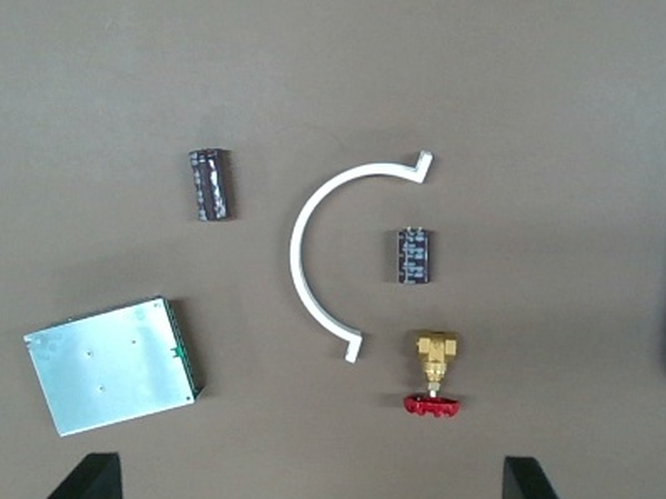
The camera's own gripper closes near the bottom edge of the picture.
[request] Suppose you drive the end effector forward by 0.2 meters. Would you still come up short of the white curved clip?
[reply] yes
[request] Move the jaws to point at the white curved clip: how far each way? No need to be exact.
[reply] 0.03 meters to the right / 0.09 meters up
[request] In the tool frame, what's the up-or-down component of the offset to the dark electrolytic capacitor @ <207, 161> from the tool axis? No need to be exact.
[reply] 0.10 meters up
